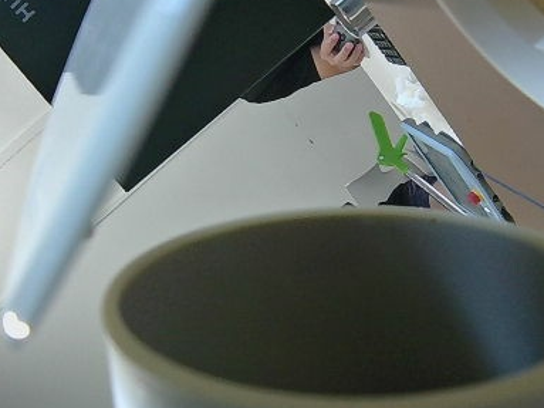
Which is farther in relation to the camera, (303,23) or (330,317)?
(303,23)

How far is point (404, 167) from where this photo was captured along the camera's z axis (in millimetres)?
1485

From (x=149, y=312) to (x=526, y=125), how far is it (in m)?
0.561

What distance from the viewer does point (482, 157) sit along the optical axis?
0.807 meters

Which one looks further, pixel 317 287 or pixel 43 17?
pixel 43 17

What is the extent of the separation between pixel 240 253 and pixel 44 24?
27.16 inches

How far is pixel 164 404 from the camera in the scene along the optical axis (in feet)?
0.290

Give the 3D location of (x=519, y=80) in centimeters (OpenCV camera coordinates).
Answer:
(6.6, -3.3, 17.1)

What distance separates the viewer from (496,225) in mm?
130

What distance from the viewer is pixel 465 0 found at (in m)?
0.170

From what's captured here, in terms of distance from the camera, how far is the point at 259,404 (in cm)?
8.0

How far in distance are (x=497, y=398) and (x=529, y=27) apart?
11.8cm

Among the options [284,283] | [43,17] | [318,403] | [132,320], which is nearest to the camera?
[318,403]

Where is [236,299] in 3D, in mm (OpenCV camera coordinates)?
(-7, 20, 138)

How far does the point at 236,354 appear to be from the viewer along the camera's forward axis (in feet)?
0.458

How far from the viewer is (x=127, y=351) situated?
3.75 inches

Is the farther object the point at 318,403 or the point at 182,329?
the point at 182,329

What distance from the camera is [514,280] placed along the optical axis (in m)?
0.130

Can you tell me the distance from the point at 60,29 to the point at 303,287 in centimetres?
68.4

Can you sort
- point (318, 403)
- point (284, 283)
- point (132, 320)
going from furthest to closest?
1. point (284, 283)
2. point (132, 320)
3. point (318, 403)

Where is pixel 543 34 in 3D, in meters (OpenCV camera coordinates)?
(0.070, -0.044, 0.166)

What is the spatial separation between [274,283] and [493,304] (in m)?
0.046
